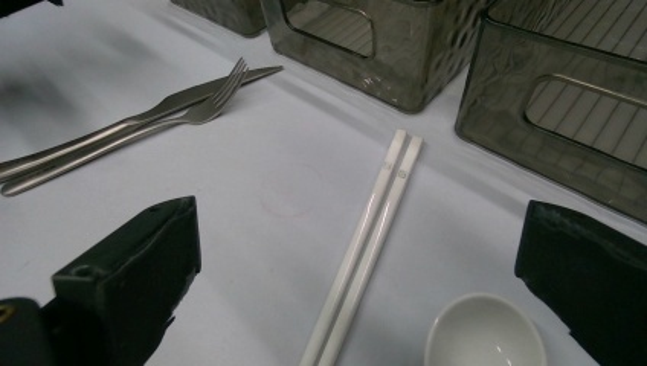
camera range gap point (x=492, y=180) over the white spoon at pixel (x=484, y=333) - 52 mm
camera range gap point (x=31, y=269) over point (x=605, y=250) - 130 mm
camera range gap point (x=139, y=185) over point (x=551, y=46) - 84 mm
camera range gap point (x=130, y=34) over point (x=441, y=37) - 157 mm
